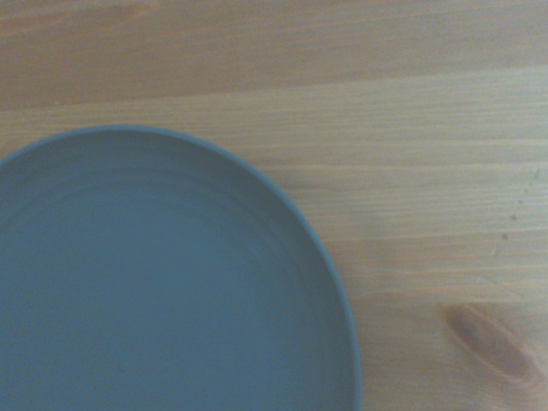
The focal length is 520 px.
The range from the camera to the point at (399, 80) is 8.7 inches.
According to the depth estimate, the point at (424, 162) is 8.5 inches from the camera.
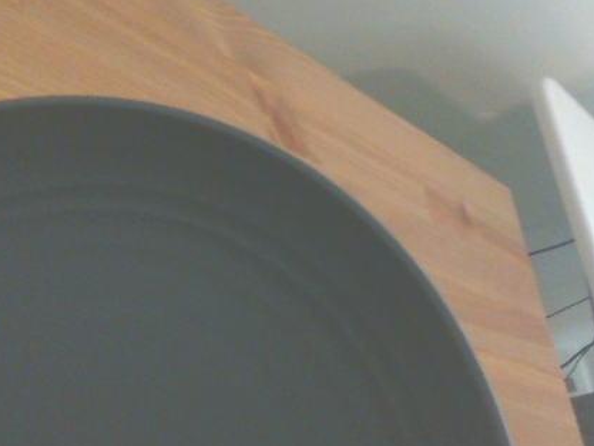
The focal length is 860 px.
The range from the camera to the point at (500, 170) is 53.1 inches.
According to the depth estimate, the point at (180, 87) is 17.5 inches from the camera.
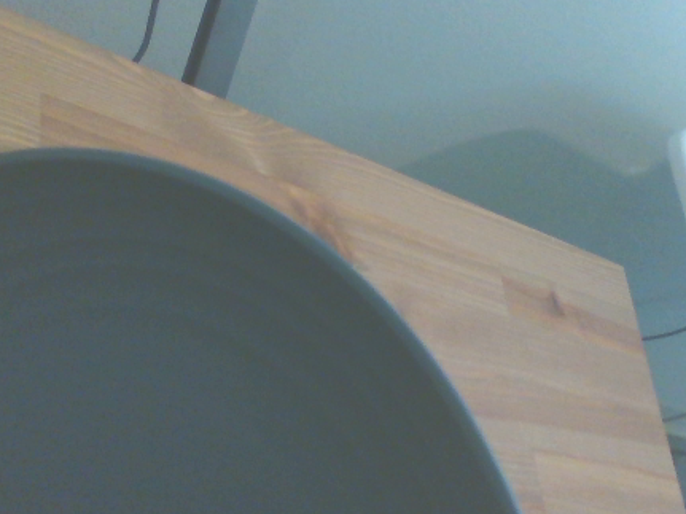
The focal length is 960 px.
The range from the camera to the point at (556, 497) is 24.4 inches.
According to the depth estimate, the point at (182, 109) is 21.0 inches from the camera.
